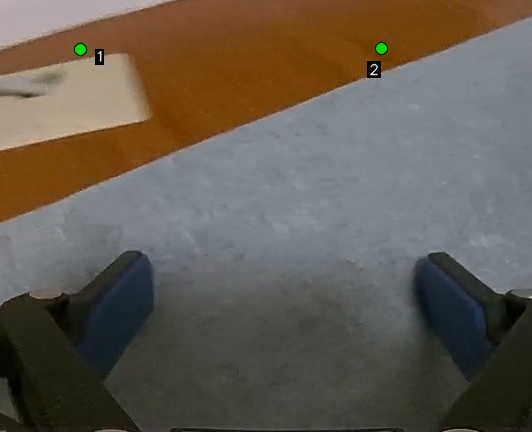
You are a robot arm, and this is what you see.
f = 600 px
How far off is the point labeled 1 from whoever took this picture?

Close to 258 millimeters.

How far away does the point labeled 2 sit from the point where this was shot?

Estimated at 259 millimeters.

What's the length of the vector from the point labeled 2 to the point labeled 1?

About 138 millimeters apart.

